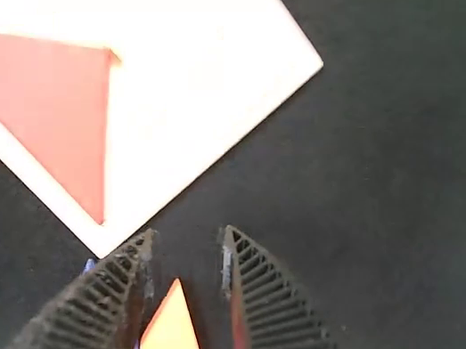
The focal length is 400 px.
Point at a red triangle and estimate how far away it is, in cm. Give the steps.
Location: (44, 90)
Edge pixels: (4, 125), (85, 48)
Size in pixels = sqrt((85 - 4)**2 + (125 - 48)**2) = 112 px
True size ~ 4.4 cm
Depth = focal length * true size / size in pixels = 400 * 4.4 / 112 = 15.7 cm
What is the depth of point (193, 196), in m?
0.175
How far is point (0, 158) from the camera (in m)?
0.160
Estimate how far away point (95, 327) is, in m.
0.090
